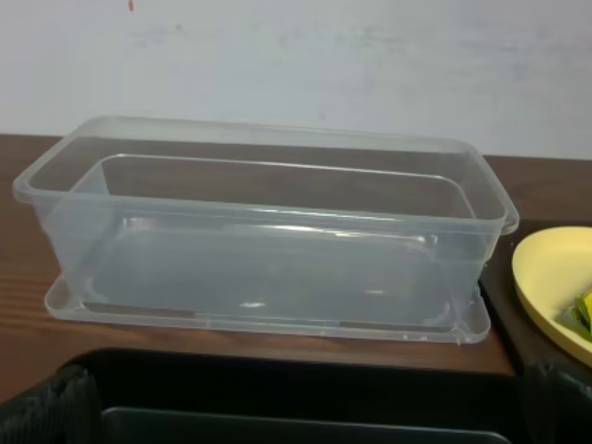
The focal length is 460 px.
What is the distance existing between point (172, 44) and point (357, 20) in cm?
22.1

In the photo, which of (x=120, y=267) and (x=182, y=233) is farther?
(x=120, y=267)

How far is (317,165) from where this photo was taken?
1.260ft

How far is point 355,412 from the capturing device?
26.4 cm

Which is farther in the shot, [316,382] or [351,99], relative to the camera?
[351,99]

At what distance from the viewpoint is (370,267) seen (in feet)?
0.985

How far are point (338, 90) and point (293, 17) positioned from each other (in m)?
0.101

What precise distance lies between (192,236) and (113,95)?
1.244ft

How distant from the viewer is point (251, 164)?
387 mm

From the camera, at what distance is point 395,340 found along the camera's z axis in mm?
323

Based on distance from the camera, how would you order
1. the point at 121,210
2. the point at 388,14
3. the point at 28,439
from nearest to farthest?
the point at 28,439
the point at 121,210
the point at 388,14

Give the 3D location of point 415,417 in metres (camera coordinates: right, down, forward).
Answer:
(0.070, 0.114, 0.264)

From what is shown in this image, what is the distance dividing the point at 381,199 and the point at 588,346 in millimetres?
190

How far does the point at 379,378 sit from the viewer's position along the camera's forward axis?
0.255 metres

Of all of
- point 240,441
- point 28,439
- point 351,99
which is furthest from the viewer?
point 351,99

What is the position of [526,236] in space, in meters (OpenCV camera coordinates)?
(0.223, 0.014, 0.437)

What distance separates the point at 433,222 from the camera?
0.886 feet

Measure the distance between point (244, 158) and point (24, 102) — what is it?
390 millimetres

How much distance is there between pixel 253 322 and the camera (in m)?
0.329

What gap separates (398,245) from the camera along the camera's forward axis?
11.29 inches

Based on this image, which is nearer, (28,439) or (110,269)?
(28,439)

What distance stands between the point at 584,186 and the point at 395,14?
0.306m

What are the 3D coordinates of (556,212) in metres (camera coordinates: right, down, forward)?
(0.283, -0.011, 0.489)
